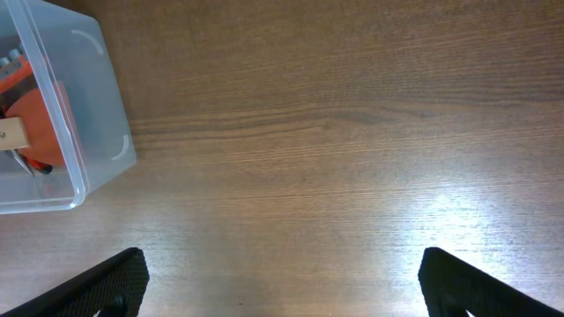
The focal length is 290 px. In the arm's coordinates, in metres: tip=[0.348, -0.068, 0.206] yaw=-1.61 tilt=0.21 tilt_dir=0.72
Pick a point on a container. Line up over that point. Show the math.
Container: at (57, 33)
Where the gripper would land: (310, 135)
Error right in the picture: about -0.217 m
Error up in the picture: about 0.095 m
Picture right, in the arm's axes = (cos(yaw), sin(yaw)) = (cos(-1.61), sin(-1.61)) = (-0.039, -0.999)
Picture up, in the arm's axes = (-sin(yaw), cos(yaw)) = (0.999, -0.039)
Move = error right * picture right + error up * picture up = -0.217 * (-0.039, -0.999) + 0.095 * (0.999, -0.039) = (0.103, 0.213) m
Goal = tip + move = (0.348, -0.068) + (0.103, 0.213) = (0.451, 0.145) m
Length of the move = sqrt(0.103^2 + 0.213^2) = 0.237 m
Already lined up (within 0.02 m)? 0.237 >= 0.02, so no
